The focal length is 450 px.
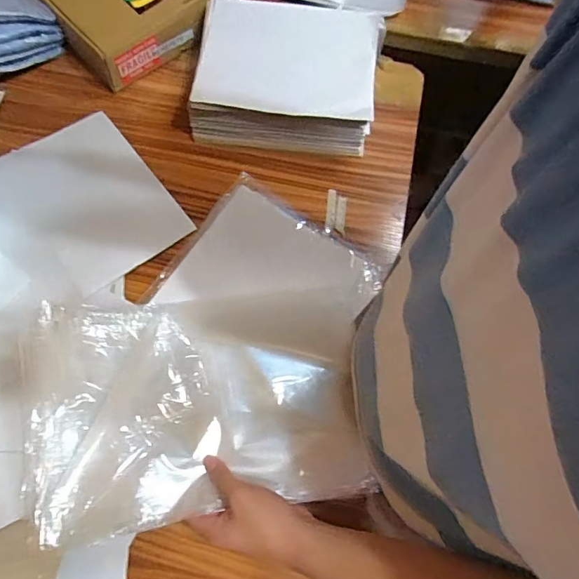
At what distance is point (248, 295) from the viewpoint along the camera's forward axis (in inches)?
22.42

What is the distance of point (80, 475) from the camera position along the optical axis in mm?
450

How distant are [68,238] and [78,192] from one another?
0.074m

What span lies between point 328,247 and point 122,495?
0.390 meters

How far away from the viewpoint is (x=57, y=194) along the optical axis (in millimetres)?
597

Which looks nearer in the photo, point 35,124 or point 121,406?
point 121,406

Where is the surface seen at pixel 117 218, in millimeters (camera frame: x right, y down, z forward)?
(-245, -100, 615)

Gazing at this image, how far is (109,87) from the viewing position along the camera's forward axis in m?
0.692

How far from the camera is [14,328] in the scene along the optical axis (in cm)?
53.0

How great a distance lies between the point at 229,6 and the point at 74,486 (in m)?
0.691

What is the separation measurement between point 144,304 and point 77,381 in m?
0.126

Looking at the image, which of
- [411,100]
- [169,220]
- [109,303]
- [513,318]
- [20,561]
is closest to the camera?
[513,318]

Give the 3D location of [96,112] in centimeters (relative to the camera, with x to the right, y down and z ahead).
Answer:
(-29.6, -26.9, 66.2)

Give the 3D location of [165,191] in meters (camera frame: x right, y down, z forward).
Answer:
(-0.183, -0.144, 0.645)

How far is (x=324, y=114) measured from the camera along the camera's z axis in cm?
62.7

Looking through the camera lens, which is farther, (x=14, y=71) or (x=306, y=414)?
(x=14, y=71)

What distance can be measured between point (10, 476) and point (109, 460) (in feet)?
0.404

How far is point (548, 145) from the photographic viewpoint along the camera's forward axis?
0.229 m

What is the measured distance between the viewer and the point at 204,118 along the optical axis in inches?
25.40

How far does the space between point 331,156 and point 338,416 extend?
1.250 ft

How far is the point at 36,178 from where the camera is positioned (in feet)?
1.942

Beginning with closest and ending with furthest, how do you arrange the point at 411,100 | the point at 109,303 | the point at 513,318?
1. the point at 513,318
2. the point at 109,303
3. the point at 411,100

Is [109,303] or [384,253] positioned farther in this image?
[384,253]
